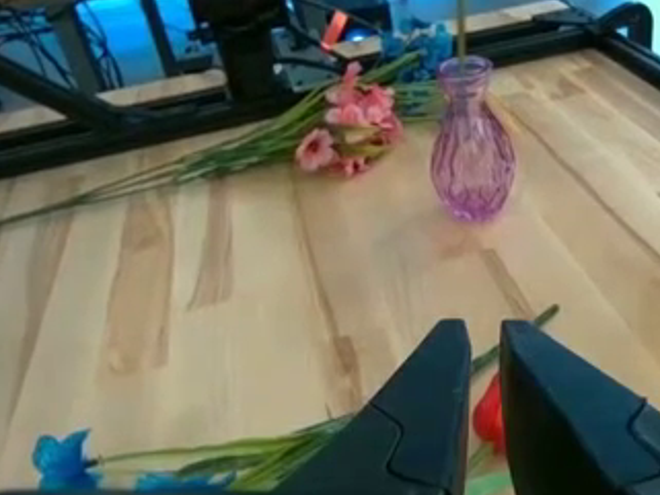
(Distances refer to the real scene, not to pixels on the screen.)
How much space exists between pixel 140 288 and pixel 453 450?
17.82 inches

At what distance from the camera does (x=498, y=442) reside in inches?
12.08

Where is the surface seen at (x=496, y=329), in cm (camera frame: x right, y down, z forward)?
(9.8, 4.8, 38.4)

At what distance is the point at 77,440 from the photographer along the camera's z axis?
0.293m

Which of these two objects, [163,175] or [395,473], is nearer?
[395,473]

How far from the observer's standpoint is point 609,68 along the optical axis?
2.105 ft

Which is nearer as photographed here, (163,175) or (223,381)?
(223,381)

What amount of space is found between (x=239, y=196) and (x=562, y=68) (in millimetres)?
355

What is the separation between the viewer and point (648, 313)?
36.5cm

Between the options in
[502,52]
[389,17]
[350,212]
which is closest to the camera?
[350,212]

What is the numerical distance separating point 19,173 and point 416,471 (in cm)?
70.9

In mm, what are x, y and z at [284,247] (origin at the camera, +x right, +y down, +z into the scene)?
(-31, 0, 499)

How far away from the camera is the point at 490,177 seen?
450 millimetres

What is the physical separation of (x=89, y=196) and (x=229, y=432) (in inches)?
13.15

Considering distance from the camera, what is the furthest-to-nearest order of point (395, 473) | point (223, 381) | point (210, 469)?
1. point (223, 381)
2. point (210, 469)
3. point (395, 473)

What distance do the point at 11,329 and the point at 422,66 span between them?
0.399 m

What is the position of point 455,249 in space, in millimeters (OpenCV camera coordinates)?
(87, 1, 454)

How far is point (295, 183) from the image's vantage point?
0.575 metres

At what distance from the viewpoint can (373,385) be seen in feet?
1.214

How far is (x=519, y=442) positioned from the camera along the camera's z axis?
0.285ft

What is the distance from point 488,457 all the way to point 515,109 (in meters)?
0.387

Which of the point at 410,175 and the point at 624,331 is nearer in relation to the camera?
the point at 624,331

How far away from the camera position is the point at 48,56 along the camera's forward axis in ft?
5.718
